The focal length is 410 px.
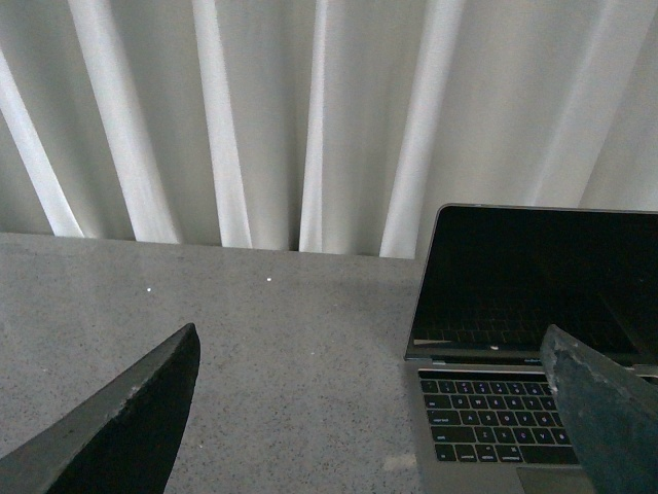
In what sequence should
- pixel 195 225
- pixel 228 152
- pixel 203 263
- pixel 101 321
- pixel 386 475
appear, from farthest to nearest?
1. pixel 195 225
2. pixel 203 263
3. pixel 228 152
4. pixel 101 321
5. pixel 386 475

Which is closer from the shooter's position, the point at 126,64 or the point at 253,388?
the point at 253,388

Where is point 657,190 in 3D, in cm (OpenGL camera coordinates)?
(46.3, 8.8, -57.2)

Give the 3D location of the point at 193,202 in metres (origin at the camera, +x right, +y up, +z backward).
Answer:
(-0.215, 0.082, -0.653)

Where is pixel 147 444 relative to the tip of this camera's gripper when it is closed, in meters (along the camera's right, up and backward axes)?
(-0.043, -0.014, 0.026)

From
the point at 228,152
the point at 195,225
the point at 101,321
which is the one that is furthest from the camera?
the point at 195,225

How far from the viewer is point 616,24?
1.489 ft

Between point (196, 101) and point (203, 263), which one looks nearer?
point (196, 101)

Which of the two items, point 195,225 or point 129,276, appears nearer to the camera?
point 129,276

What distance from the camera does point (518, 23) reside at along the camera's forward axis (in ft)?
1.598

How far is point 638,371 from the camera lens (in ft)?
1.535

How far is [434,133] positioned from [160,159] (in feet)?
1.264

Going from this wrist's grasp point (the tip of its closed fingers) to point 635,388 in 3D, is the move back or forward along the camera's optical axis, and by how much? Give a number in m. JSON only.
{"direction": "back", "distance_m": 0.026}

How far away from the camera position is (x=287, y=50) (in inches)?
20.63

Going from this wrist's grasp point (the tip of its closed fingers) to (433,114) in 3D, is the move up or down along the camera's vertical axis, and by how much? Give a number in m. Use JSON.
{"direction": "up", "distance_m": 0.196}

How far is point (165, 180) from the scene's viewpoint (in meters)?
0.609

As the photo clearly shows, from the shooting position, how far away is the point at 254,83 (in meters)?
0.516

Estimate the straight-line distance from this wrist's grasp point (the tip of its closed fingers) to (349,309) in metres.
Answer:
0.448

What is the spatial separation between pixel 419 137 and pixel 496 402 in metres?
0.330

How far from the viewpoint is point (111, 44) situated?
48.8 centimetres

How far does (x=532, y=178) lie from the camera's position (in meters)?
0.576

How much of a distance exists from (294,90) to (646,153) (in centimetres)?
49.3

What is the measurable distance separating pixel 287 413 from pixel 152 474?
0.347 m

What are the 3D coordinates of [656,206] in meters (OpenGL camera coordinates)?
(0.468, 0.067, -0.580)

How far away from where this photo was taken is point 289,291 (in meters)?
0.570

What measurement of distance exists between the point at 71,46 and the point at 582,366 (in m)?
0.660

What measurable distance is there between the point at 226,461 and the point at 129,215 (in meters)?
0.462
